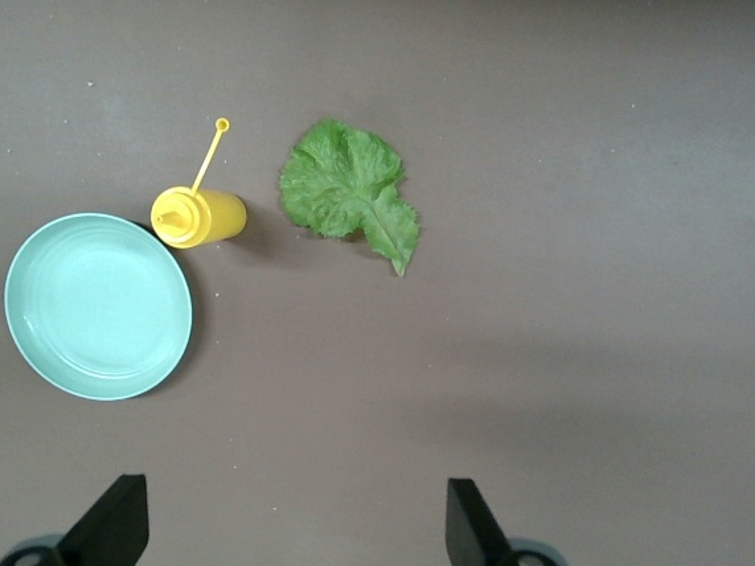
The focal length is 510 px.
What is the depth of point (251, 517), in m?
0.594
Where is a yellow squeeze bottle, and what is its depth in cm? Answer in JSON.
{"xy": [189, 216], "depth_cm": 38.5}
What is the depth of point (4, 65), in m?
0.516
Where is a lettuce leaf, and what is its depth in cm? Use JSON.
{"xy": [341, 172], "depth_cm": 51.3}
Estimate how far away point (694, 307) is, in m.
0.533
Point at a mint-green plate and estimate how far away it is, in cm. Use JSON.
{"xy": [98, 298], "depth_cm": 54.7}
